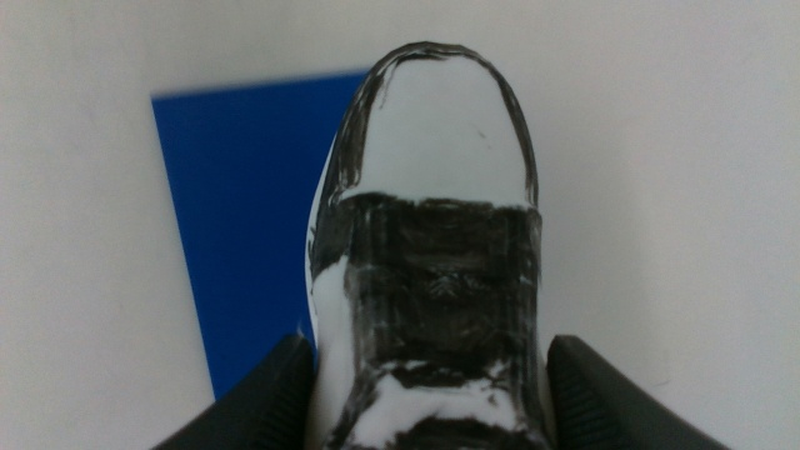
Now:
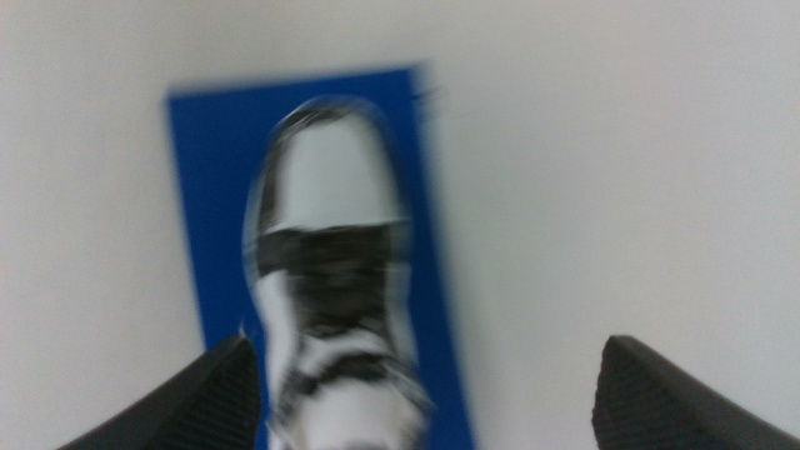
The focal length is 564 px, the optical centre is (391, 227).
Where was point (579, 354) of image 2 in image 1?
hidden
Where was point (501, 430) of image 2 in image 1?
hidden
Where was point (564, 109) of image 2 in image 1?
[608, 93]
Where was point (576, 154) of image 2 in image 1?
[617, 143]
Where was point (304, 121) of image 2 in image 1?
moved
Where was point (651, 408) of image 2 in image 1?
on the gripper
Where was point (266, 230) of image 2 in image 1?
moved
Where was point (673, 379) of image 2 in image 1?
on the gripper
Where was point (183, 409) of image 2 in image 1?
on the gripper
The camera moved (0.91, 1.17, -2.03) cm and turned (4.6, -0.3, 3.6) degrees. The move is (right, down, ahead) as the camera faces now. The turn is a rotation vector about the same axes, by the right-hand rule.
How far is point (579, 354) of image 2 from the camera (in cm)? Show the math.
Same point in image 1: hidden, so can't triangulate
Depth by eye ≈ 25.3 cm
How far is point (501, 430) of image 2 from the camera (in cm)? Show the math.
Same point in image 1: hidden, so can't triangulate
Depth by eye ≈ 24.4 cm
